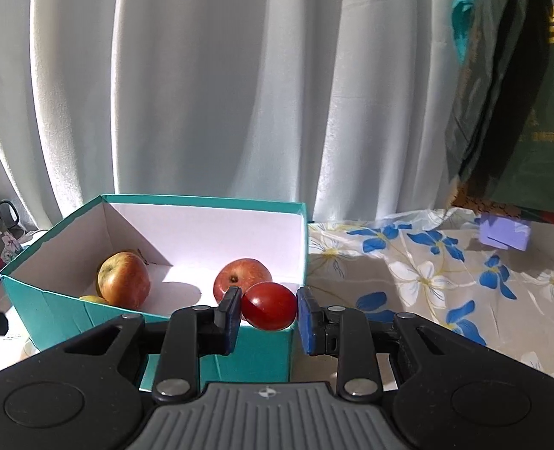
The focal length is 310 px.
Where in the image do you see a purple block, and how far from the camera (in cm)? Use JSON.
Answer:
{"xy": [504, 232], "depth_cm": 35.6}

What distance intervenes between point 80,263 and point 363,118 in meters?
0.467

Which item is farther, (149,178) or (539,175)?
(149,178)

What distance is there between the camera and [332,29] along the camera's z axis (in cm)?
41.7

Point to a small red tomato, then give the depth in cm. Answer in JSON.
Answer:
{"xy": [268, 307], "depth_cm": 12.9}

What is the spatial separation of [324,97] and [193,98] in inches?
8.01

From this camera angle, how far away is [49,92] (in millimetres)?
371

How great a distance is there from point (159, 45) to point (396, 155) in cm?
41.6

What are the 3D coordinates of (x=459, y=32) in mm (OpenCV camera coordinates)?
(293, -301, 374)

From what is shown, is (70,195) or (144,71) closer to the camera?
(144,71)

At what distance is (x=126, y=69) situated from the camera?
382mm

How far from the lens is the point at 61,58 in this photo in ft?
1.167

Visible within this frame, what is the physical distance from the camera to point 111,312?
0.203 m

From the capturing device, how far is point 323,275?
1.401ft

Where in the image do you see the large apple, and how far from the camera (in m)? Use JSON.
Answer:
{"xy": [123, 279], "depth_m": 0.317}

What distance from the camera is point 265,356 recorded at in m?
0.205

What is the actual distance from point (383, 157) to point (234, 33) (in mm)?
313

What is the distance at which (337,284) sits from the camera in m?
0.408

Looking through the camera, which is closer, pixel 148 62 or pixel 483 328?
pixel 483 328

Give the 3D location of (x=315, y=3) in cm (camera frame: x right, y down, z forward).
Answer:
(6.1, -33.3, 39.5)

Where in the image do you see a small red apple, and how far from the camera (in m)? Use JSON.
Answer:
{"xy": [242, 274], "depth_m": 0.338}

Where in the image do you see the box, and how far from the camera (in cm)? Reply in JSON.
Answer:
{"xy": [49, 307], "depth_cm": 21.6}
